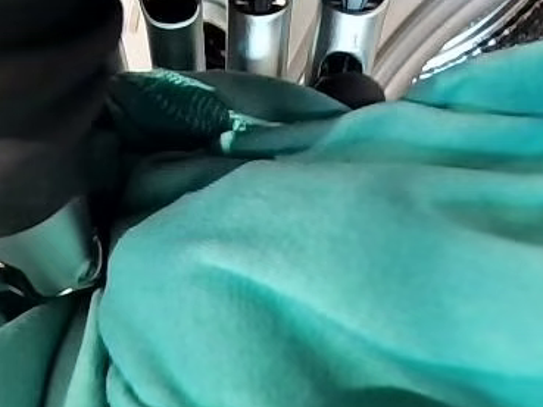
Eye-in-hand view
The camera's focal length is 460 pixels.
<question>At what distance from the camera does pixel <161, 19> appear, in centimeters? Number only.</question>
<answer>11</answer>
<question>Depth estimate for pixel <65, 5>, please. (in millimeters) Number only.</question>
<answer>58</answer>
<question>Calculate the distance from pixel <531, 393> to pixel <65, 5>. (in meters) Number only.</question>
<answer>0.09</answer>
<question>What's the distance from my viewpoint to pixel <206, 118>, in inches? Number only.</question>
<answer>4</answer>
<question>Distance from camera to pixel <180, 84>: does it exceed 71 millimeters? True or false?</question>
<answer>true</answer>
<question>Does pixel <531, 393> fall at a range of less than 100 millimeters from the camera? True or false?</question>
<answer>true</answer>
